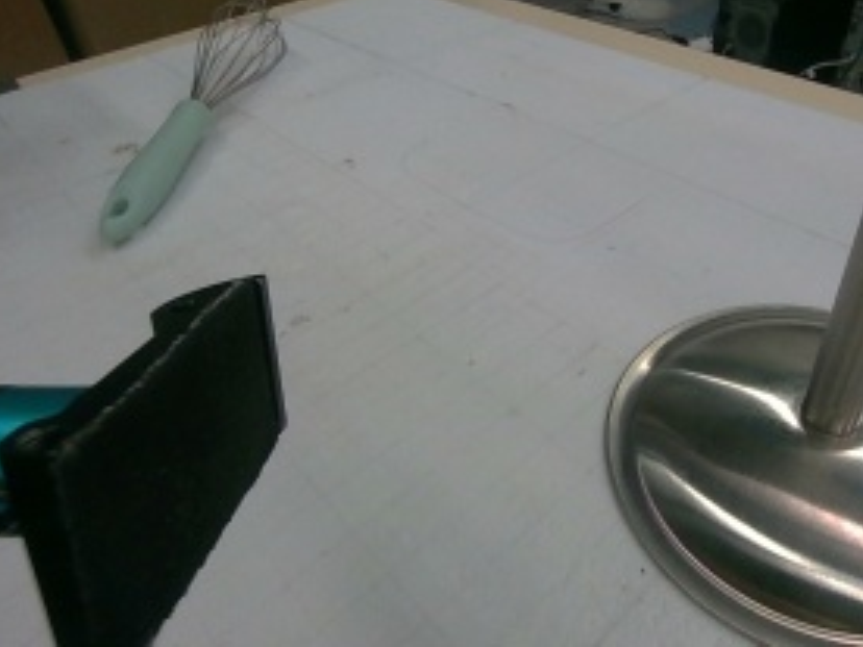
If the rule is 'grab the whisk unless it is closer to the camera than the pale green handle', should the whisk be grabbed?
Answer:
yes
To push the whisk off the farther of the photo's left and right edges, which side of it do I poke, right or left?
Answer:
left
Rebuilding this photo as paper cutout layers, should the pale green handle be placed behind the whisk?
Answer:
no
